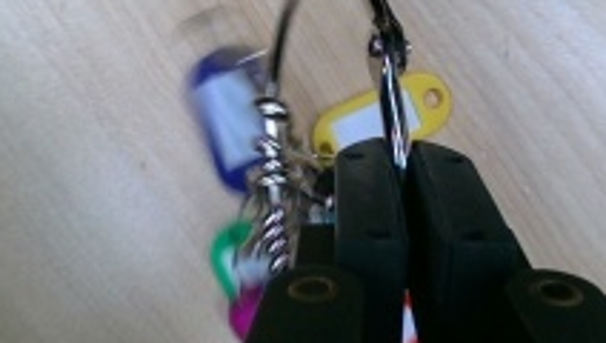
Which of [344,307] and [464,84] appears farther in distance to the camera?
[464,84]

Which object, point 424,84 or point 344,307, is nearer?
point 344,307

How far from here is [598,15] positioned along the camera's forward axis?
200 millimetres

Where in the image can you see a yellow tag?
(373, 115)

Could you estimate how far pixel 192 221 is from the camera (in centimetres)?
21.2

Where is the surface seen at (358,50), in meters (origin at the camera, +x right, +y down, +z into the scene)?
(0.019, -0.040, 0.201)

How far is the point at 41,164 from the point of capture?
0.683ft

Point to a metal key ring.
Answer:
[335, 7]

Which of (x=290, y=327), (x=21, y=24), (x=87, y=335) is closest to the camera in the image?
(x=290, y=327)

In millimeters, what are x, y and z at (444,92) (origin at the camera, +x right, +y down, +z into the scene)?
(47, -26, 203)

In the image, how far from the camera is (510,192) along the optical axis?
8.31 inches

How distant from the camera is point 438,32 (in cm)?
20.1

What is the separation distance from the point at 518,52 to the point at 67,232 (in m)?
0.162

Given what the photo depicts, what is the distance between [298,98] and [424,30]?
0.047 metres

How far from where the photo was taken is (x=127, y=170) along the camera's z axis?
209 millimetres

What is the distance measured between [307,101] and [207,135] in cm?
3.5

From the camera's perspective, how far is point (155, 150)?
0.207 meters

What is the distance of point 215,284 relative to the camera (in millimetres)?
216

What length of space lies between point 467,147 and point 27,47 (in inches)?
5.74
